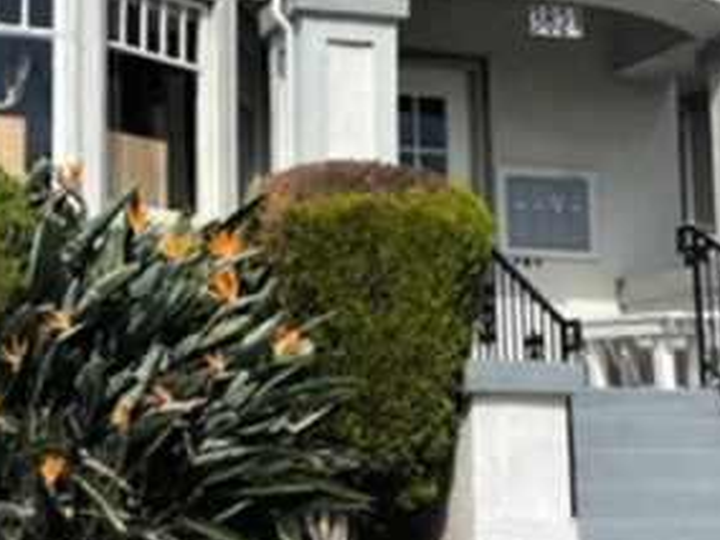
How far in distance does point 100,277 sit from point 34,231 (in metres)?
0.38

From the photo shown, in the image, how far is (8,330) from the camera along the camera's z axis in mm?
6405

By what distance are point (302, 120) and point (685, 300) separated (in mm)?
3875

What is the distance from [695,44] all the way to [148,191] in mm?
4779

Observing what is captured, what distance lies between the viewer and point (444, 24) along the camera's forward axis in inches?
490

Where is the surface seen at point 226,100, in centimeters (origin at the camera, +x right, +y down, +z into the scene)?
(-94, -120, 1050)

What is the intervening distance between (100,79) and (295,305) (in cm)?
253

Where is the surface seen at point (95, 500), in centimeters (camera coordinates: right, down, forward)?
(-112, 98, 628)

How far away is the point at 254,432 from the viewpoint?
7.11 metres

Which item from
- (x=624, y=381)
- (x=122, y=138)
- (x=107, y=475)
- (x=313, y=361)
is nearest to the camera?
(x=107, y=475)

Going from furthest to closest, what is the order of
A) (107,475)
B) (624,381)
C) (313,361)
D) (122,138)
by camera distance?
(624,381) > (122,138) > (313,361) > (107,475)

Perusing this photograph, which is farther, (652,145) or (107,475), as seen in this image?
(652,145)

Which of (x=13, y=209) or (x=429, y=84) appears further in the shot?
(x=429, y=84)

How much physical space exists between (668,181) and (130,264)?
7443 millimetres

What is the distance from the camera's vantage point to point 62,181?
719 cm

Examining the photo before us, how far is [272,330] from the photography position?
290 inches

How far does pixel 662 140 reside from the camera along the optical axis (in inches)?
525

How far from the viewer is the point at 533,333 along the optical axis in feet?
33.5

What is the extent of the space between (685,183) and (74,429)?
8.47 meters

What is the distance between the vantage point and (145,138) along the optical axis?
1016 centimetres

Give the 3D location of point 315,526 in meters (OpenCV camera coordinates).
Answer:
(-0.23, 1.29, 7.64)

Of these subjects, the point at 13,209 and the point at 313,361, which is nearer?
the point at 13,209

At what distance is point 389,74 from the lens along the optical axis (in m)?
10.4
